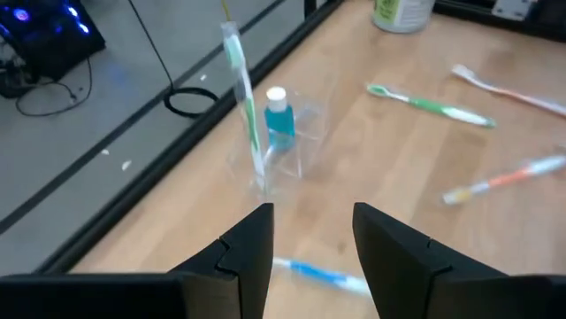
distance camera to point 133,199 ... 0.363 metres
far object point 399,237 vs point 516,71 ... Point 516,71
point 151,197 depth from viewpoint ... 0.374 metres
